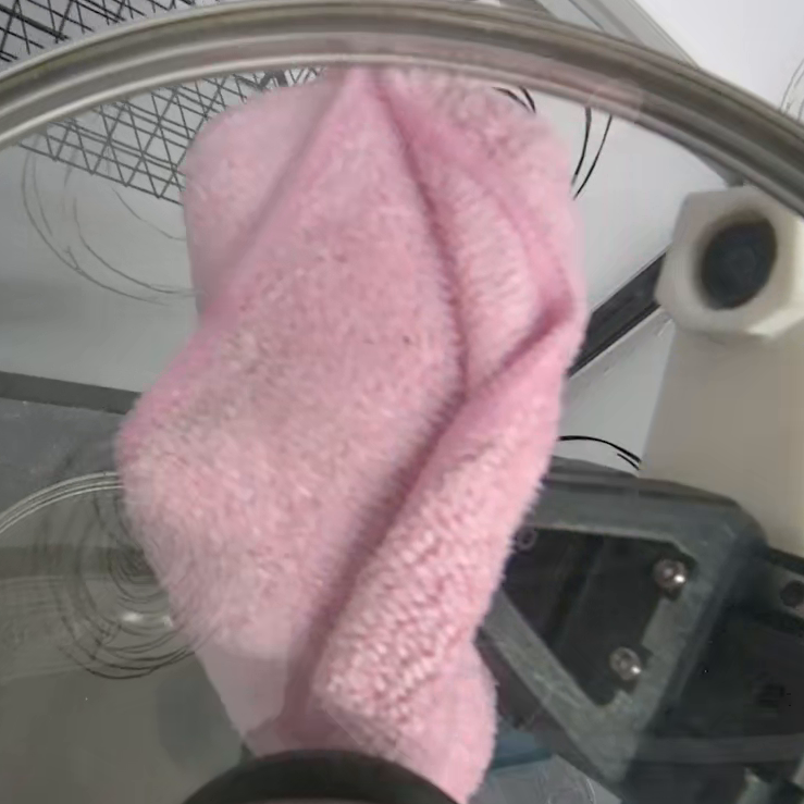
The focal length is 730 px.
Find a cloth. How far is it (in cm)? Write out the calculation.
Position in the image: (336, 444)
Opposite edges: (163, 375), (549, 459)
Apparent size = sqrt((549 - 163)^2 + (459 - 375)^2) = 395 px
True size ≈ 6.9 cm
Depth = focal length * true size / apparent size = 730 * 6.9 / 395 = 12.8 cm
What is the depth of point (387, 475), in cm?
12.3
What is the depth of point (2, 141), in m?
0.142
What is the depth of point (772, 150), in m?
0.129
